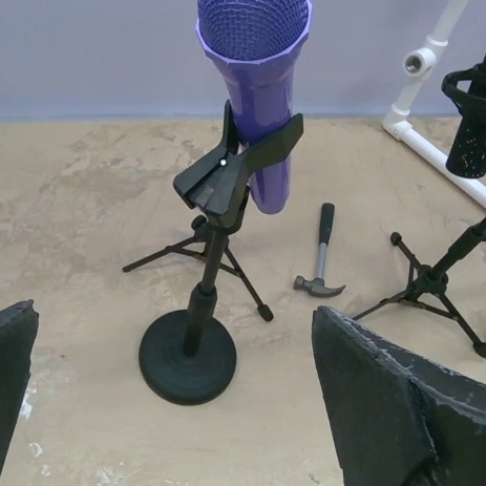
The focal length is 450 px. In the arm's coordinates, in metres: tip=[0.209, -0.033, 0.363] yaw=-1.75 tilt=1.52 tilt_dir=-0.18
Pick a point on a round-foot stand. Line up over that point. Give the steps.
Round-foot stand: pixel (187, 380)
Where the gripper would land: below the picture
Error right in the picture ≈ 0.039 m
Error up in the picture ≈ 0.108 m
Picture right, in the arm's axes = (cos(yaw), sin(yaw)) = (cos(-1.75), sin(-1.75)) = (-0.178, -0.984)
Picture up, in the arm's axes = (-sin(yaw), cos(yaw)) = (0.984, -0.178)
Move = error right · picture right + error up · picture up = 0.039 · (-0.178, -0.984) + 0.108 · (0.984, -0.178) = (0.099, -0.058) m
Goal = tip + move = (0.209, -0.033) + (0.099, -0.058) = (0.308, -0.091) m
Distance to move = √(0.099² + (-0.058)²) = 0.115 m
Lined up already (within 0.02 m)? 0.115 ≥ 0.02, so no
